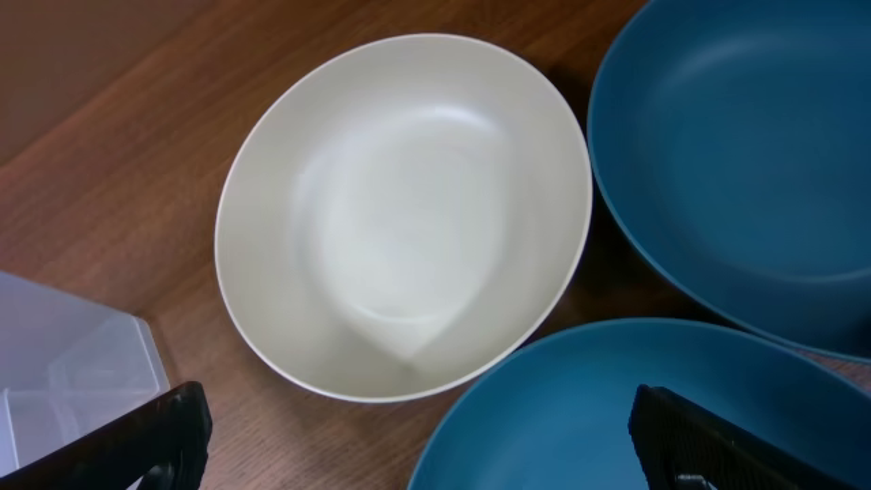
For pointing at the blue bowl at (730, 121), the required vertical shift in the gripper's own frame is up.
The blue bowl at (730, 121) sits 24 centimeters from the gripper's fingertips.
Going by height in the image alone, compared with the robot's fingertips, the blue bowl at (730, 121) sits higher.
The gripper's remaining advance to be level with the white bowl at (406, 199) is 19 centimeters.
